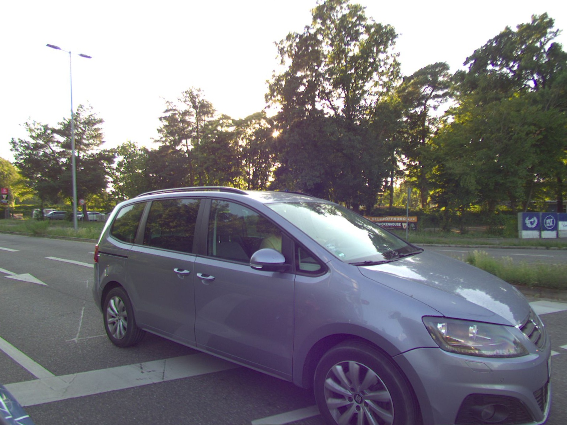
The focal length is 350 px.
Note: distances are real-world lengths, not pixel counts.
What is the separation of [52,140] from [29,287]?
4521 centimetres

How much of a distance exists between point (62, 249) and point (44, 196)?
3737 cm

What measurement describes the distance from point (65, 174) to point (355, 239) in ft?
149

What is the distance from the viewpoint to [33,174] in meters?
41.6

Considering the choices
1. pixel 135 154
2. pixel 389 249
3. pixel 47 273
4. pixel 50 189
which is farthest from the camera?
pixel 135 154

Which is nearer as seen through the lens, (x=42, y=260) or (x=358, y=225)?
(x=358, y=225)

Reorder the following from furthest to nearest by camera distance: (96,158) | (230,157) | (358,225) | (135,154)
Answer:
(135,154) > (230,157) > (96,158) > (358,225)

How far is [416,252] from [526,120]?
27533 millimetres

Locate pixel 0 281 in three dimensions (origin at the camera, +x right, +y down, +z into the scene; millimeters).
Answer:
(-6309, 1491, 7718)

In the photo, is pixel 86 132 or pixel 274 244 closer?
pixel 274 244

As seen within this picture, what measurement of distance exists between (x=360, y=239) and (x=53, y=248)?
14.8 m

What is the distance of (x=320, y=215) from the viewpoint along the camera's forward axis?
13.0 ft

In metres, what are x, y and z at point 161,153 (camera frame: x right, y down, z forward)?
(-20.92, -9.92, 60.14)

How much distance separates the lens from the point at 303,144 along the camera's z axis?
26.0 meters

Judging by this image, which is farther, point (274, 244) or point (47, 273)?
point (47, 273)

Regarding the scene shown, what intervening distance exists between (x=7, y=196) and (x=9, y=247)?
68695mm

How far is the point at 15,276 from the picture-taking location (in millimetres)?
8154

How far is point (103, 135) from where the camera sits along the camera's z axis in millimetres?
45922

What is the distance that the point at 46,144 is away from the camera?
139 feet

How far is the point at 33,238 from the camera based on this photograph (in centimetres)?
2000

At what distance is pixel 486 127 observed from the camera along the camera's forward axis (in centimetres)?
2708

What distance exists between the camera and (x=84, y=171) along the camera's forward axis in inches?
1978

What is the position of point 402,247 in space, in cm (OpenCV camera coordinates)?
(117, 33, 349)
